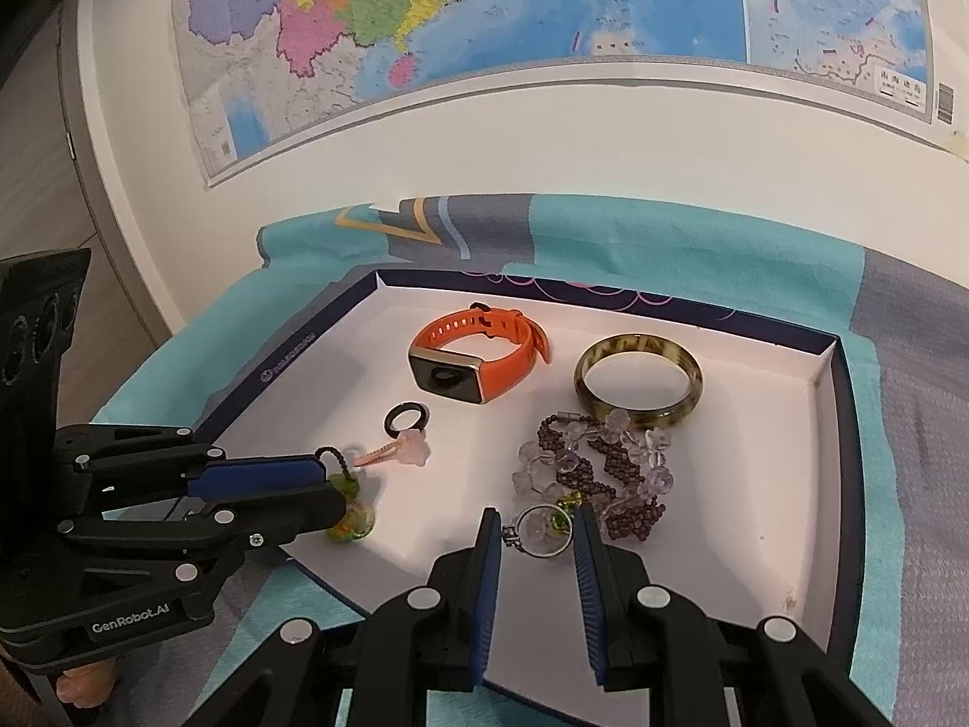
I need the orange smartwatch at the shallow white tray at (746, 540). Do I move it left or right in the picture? right
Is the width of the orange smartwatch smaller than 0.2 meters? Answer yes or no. yes
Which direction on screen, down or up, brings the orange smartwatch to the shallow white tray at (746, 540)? down
